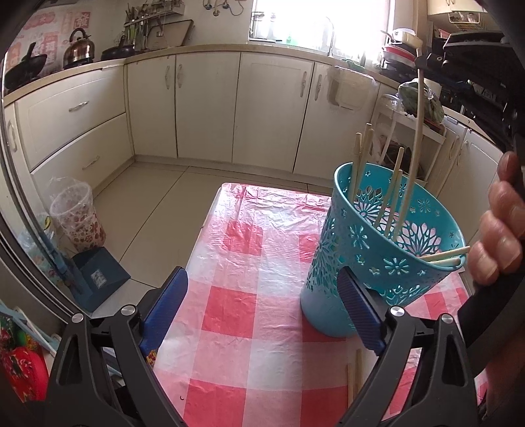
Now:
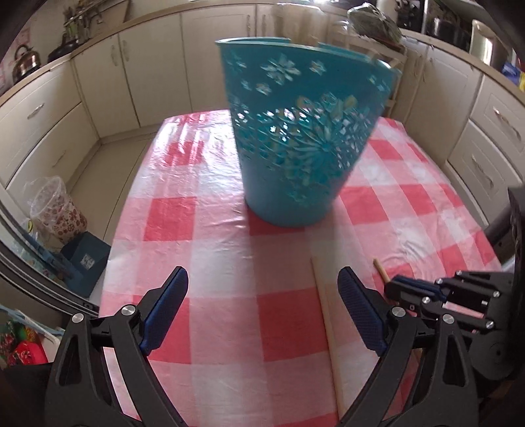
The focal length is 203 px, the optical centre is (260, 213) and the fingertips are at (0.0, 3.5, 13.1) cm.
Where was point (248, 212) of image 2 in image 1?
[302, 318]
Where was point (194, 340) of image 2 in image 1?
[247, 421]
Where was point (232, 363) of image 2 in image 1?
out of view
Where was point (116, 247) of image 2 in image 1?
[172, 329]
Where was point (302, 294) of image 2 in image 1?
[335, 391]
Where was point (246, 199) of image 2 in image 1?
[302, 306]
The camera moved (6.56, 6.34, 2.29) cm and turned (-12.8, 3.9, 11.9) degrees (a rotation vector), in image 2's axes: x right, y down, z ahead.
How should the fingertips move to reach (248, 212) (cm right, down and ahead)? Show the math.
Same point in image 1: (302, 318)
Lens distortion: too large to triangulate
Estimated depth ≈ 20.8 cm
Right of the camera = (x − centre x) × depth / focal length = (248 − 260) × 20.8 / 203 = -1.2 cm
Down from the camera = (y − centre y) × depth / focal length = (212 − 213) × 20.8 / 203 = -0.1 cm
From the fingertips = (right, down, depth) − fingertips = (-1.2, -0.1, 20.8) − (0.0, 3.5, 13.1) = (-1.2, -3.6, 7.7) cm
Would the fingertips close on that exact spot? no
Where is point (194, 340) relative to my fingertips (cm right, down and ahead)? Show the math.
Same point in image 1: (247, 421)
Lens distortion: too large to triangulate
Estimated depth ≈ 12.8 cm
Right of the camera ≈ -5.1 cm
Down from the camera ≈ 9.9 cm
From the fingertips = (right, down, depth) − fingertips = (-5.1, 9.9, 12.8) − (0.0, 3.5, 13.1) = (-5.1, 6.4, -0.3) cm
Would the fingertips close on that exact spot? no
